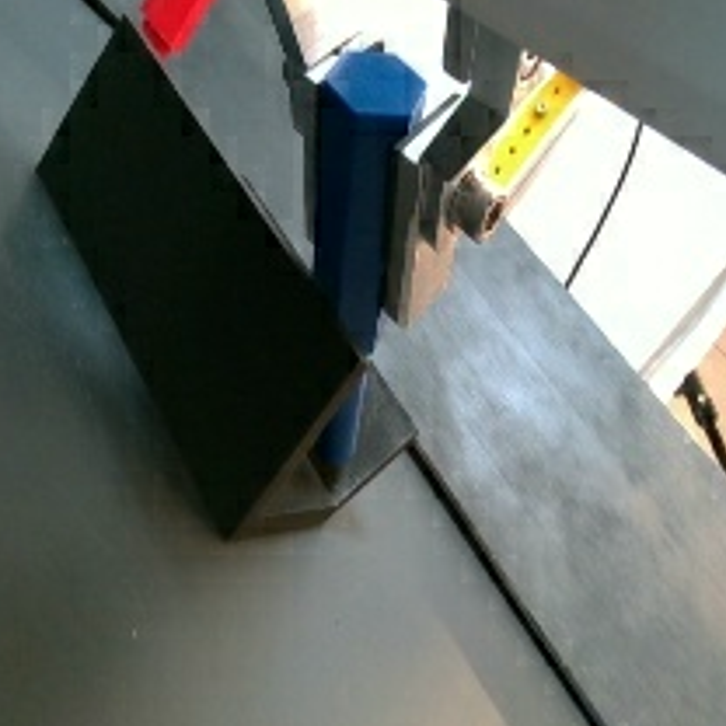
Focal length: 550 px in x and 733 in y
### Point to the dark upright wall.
(183, 298)

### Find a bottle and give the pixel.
The camera can't see the bottle from here.

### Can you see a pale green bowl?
no

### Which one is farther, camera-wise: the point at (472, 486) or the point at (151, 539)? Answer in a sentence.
Comparing the point at (472, 486) with the point at (151, 539), the object at greater depth is the point at (472, 486).

